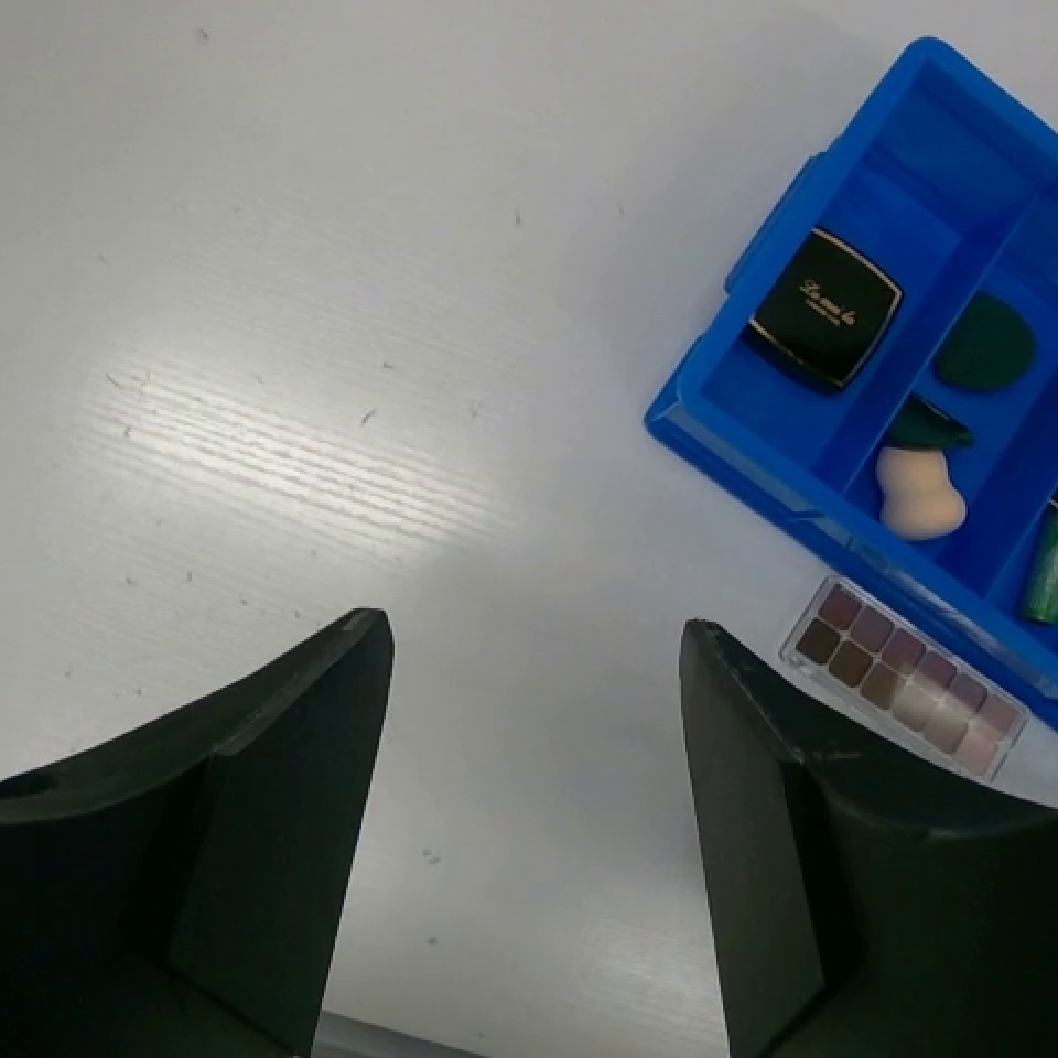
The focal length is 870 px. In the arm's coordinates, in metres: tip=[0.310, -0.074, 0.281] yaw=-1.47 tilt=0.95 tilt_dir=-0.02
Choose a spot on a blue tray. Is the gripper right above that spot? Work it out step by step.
Blue tray: pixel (948, 186)
Where the gripper would land: (459, 601)
Error right in the picture ≈ 0.231 m
Error up in the picture ≈ 0.203 m
Picture right, in the arm's axes = (cos(yaw), sin(yaw)) = (cos(-1.47), sin(-1.47)) = (0.101, -0.995)
Picture up, in the arm's axes = (-sin(yaw), cos(yaw)) = (0.995, 0.101)
Move = error right × picture right + error up × picture up = 0.231 × (0.101, -0.995) + 0.203 × (0.995, 0.101) = (0.225, -0.209) m
New position = tip + move = (0.310, -0.074) + (0.225, -0.209) = (0.535, -0.283) m
Distance to move = √(0.225² + (-0.209)²) = 0.307 m
Lined up (within 0.02 m)? 0.307 ≥ 0.02, so no
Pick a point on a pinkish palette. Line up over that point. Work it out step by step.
Pinkish palette: pixel (929, 699)
Where the gripper would land: (459, 601)
Error right in the picture ≈ 0.239 m
Error up in the picture ≈ -0.049 m
Picture right, in the arm's axes = (cos(yaw), sin(yaw)) = (cos(-1.47), sin(-1.47)) = (0.101, -0.995)
Picture up, in the arm's axes = (-sin(yaw), cos(yaw)) = (0.995, 0.101)
Move = error right × picture right + error up × picture up = 0.239 × (0.101, -0.995) + (-0.049) × (0.995, 0.101) = (-0.025, -0.243) m
New position = tip + move = (0.310, -0.074) + (-0.025, -0.243) = (0.285, -0.317) m
Distance to move = √((-0.025)² + (-0.243)²) = 0.244 m
Lined up already (within 0.02 m)? 0.244 ≥ 0.02, so no
